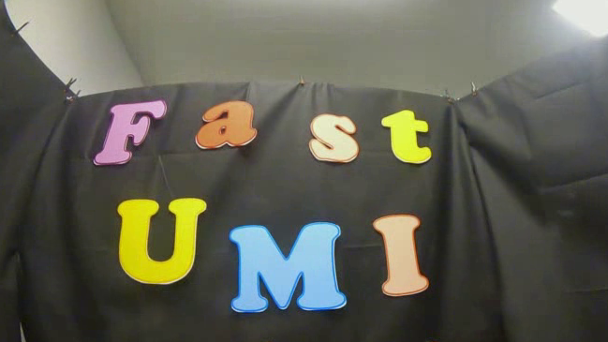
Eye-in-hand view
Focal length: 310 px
Prompt: Between the spot at pixel (x=433, y=144) and the spot at pixel (x=160, y=180), which is nearer the lens?
Response: The spot at pixel (x=160, y=180).

Prompt: Range to the spot at pixel (x=437, y=208) in millimetres?
Response: 1065 mm.

Prompt: Give me the range from the camera to the spot at pixel (x=443, y=215). Measure in millimetres.
Response: 1050 mm.

Prompt: Which sits in front relative to the camera, the spot at pixel (x=251, y=53) or the spot at pixel (x=224, y=160)?
Response: The spot at pixel (x=224, y=160).

Prompt: What depth does the camera see the spot at pixel (x=241, y=51) at in millimetres?
Response: 2385 mm.

